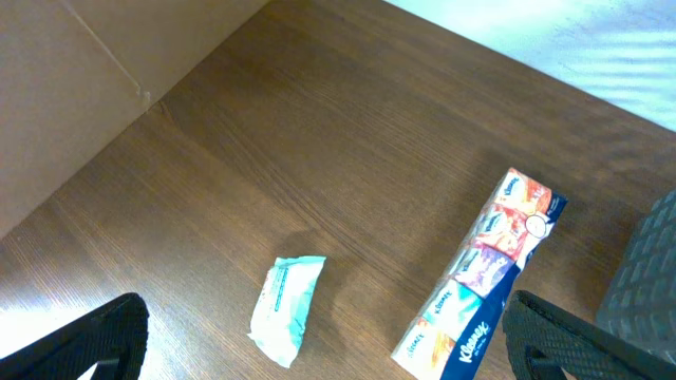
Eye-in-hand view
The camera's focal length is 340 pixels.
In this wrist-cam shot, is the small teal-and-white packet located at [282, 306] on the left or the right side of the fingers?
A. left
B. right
A
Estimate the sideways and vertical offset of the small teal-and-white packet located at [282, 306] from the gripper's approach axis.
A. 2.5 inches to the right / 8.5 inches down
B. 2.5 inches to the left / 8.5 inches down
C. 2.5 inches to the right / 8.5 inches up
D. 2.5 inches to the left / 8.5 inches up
B
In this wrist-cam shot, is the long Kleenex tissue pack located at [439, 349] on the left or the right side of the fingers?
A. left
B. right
B
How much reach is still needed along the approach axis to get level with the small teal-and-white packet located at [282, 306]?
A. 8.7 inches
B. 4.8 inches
A
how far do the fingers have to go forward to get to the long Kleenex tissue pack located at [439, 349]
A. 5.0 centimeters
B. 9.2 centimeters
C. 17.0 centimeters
C
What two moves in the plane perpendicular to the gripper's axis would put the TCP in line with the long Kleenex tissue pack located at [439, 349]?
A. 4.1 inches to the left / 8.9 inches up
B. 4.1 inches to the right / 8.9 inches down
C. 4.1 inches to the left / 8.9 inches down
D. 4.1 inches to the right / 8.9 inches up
B
